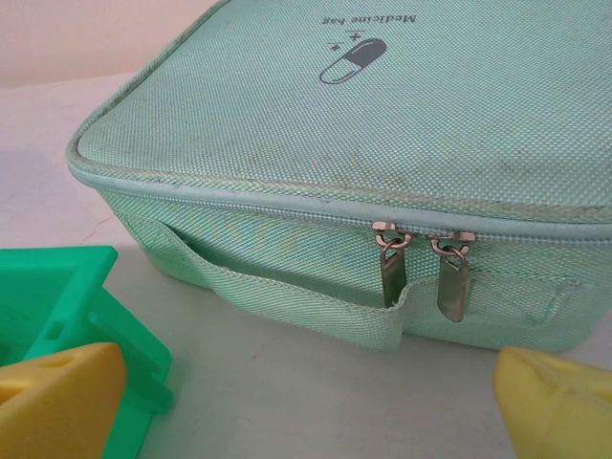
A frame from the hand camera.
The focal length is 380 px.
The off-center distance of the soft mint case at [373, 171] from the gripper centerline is 2.1cm right.
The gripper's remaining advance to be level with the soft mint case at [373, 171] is 5.2cm.
